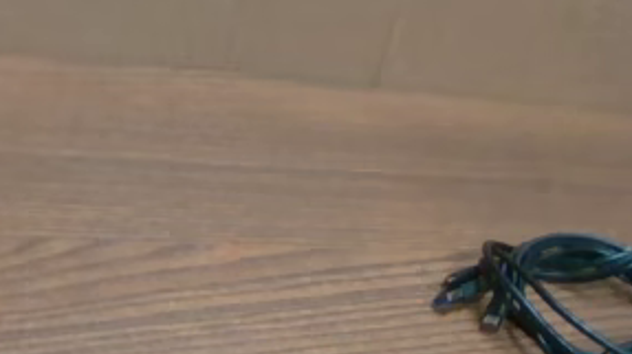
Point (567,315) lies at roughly 418 millimetres from the camera.
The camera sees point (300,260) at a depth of 423 millimetres.
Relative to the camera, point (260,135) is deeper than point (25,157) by 104 millimetres.
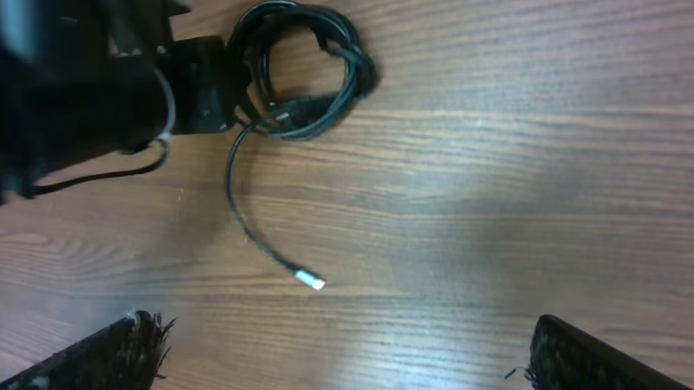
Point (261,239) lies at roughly 394 millimetres from the camera.
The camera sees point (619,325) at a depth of 282 millimetres.
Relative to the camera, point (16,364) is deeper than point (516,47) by 297 millimetres.
